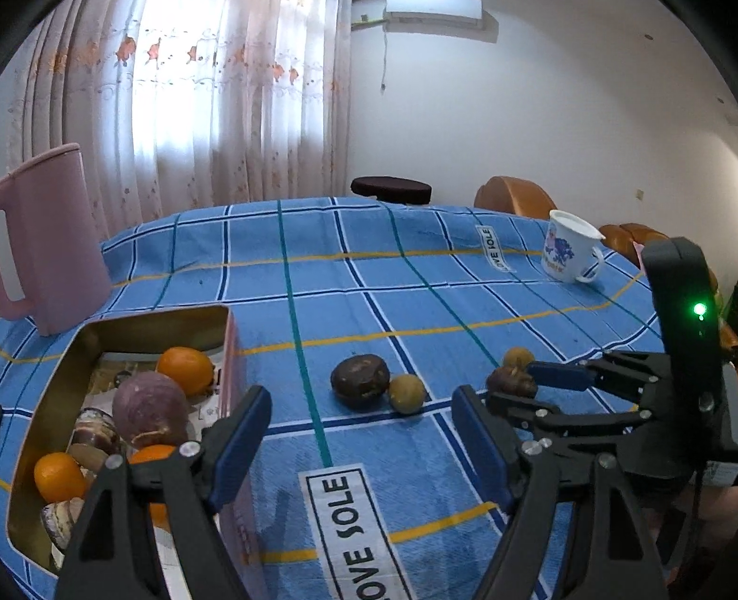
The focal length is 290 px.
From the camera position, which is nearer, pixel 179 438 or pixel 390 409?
pixel 179 438

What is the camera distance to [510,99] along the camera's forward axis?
1.775 metres

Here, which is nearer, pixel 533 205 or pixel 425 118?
pixel 533 205

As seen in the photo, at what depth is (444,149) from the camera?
85.29 inches

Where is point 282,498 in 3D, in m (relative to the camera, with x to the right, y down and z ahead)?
(-0.045, 0.104, 0.122)

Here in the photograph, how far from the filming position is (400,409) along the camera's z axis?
6.81 inches

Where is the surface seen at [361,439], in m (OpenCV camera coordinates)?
(-0.004, 0.084, 0.160)

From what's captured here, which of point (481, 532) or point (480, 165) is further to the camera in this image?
point (480, 165)

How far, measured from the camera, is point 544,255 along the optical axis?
1.382 ft

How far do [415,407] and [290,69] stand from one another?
1910mm

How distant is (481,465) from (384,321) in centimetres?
18.9

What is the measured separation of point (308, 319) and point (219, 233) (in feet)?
0.660

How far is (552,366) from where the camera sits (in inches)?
6.89

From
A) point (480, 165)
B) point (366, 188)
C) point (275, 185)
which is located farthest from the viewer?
point (480, 165)

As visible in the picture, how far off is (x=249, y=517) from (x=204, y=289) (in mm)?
259

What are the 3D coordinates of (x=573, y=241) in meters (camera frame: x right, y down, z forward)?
(0.312, -0.093, 0.354)

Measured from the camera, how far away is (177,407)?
12.6 cm

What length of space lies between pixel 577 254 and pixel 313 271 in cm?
39.2

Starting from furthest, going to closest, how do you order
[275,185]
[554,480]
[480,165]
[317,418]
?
[480,165], [275,185], [317,418], [554,480]

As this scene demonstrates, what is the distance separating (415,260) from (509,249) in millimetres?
181

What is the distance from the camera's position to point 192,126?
0.876m

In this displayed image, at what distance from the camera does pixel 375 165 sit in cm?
236.3

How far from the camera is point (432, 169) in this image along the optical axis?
2279 millimetres
